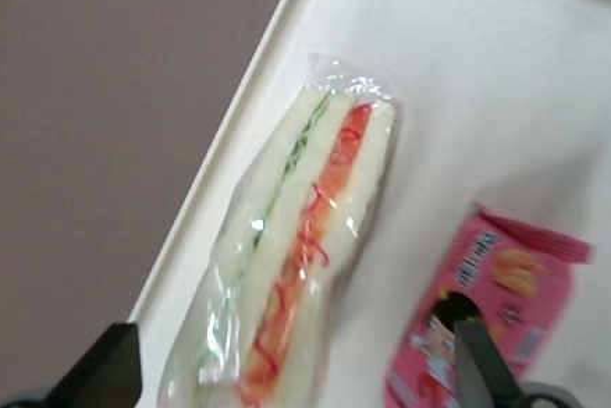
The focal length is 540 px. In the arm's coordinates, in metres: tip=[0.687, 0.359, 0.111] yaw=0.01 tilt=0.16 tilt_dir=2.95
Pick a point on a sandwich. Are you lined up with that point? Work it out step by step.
Sandwich: pixel (288, 261)
Where the gripper would land: (329, 275)
Offset right in the image ~ -0.014 m
Offset up in the image ~ 0.006 m
Image right, in the arm's axes = (cos(yaw), sin(yaw)) = (cos(0.01), sin(0.01)) = (1.000, 0.010)
Image up, in the arm's axes = (-sin(yaw), cos(yaw)) = (-0.010, 1.000)
Move = offset right * image right + offset up * image up = -0.014 * (1.000, 0.010) + 0.006 * (-0.010, 1.000) = (-0.014, 0.006) m
Goal = tip + move = (0.687, 0.359) + (-0.014, 0.006) = (0.673, 0.365) m
Distance to move = sqrt((-0.014)**2 + 0.006**2) = 0.015 m
Lined up (within 0.02 m)? 0.015 < 0.02, so yes
